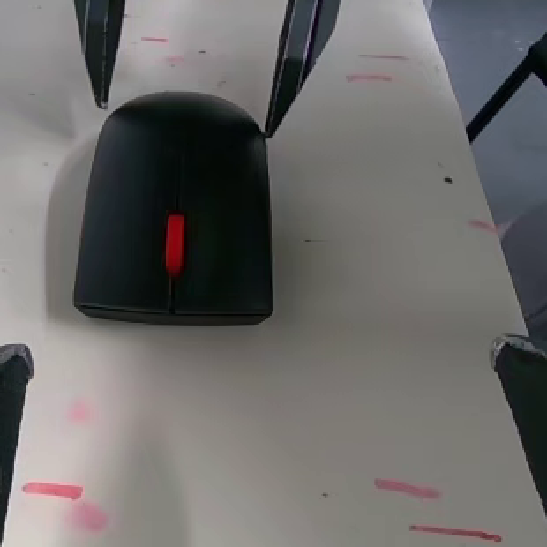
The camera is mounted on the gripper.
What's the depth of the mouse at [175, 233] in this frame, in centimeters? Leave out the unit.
21.2

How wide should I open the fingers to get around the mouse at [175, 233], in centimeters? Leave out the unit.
5.9

